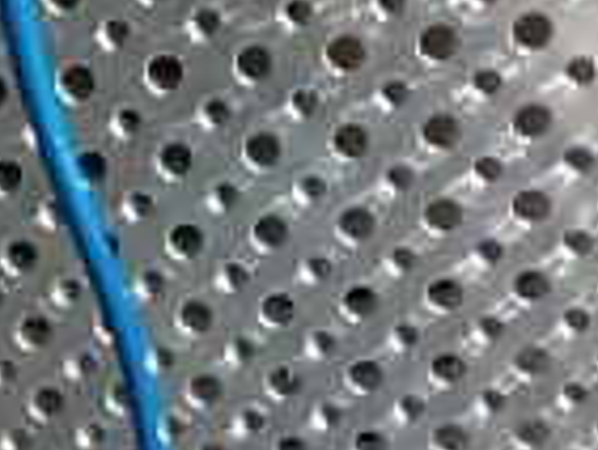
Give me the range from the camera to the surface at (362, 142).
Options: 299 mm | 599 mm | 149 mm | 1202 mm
299 mm
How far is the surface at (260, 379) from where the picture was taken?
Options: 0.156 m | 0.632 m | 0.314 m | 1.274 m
0.314 m
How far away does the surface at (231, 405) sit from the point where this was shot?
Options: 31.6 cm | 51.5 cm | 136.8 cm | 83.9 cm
31.6 cm
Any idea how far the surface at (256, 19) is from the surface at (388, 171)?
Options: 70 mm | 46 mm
46 mm
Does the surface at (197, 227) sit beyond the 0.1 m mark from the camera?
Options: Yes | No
Yes
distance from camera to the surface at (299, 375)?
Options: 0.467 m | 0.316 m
0.316 m
